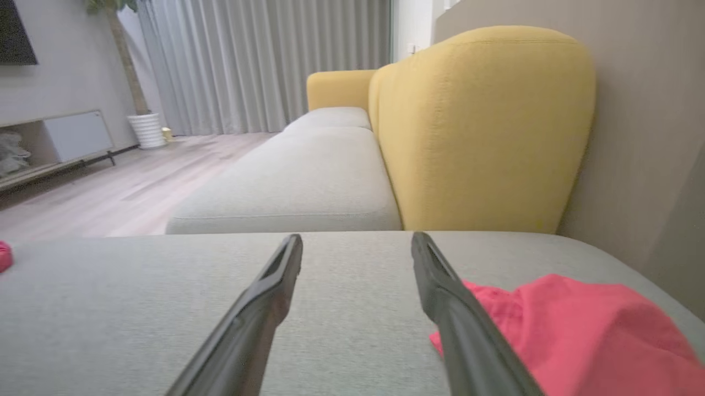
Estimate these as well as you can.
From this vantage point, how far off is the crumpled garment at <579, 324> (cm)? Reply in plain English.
Somewhere near 20.2 cm.

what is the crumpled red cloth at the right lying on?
the grey seat cushion

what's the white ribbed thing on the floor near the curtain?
It's a planter pot with a tall plant in it.

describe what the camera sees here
A living room seen from just above a grey seat, with a gripper's two dark fingers in front, red cloth at the right, a long yellow-backed sofa, grey curtains and a potted plant behind.

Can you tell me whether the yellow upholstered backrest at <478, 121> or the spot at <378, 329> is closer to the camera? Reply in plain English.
That would be the spot at <378, 329>.

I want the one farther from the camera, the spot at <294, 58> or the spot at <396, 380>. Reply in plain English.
Probably the spot at <294, 58>.

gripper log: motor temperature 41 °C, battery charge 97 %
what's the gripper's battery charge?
The gripper's battery charge is 97 %.

